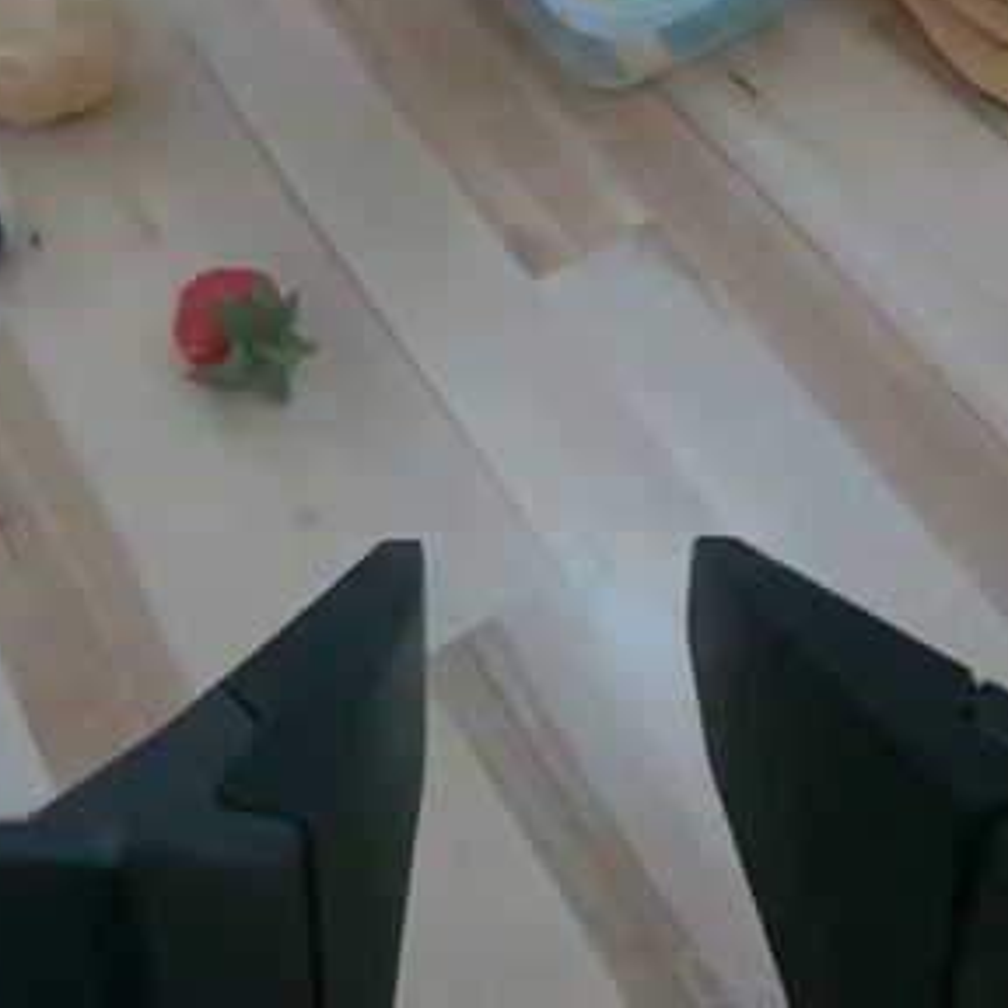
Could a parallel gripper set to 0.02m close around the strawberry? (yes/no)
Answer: no
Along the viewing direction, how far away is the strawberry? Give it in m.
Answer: 0.308
